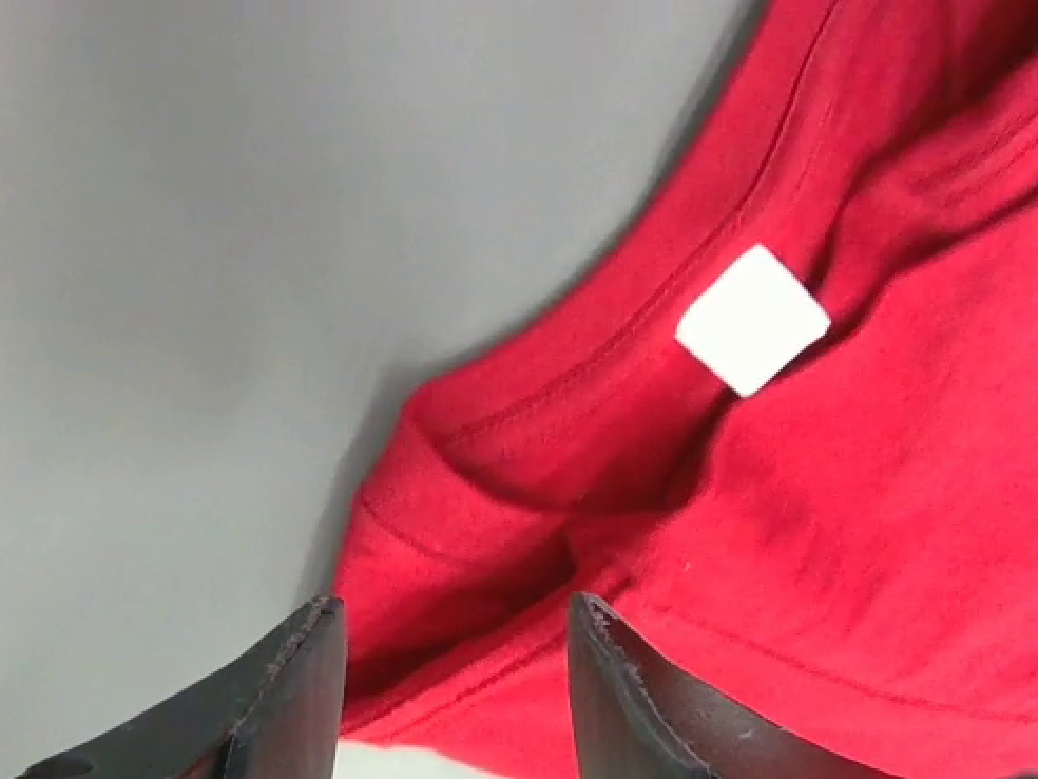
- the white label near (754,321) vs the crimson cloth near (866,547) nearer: white label
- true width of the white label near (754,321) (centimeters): 3
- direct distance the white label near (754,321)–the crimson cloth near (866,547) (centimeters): 8
